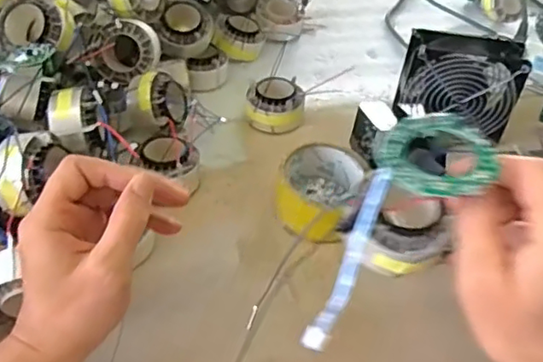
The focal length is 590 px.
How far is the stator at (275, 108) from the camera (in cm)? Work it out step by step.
Opposite edges: (246, 105), (305, 105)
Real span ≈ 6.6 cm
Span in pixels = 305 − 246 = 59 px
Depth = focal length × real span / span in pixels = 590 × 6.6 / 59 = 66.0 cm
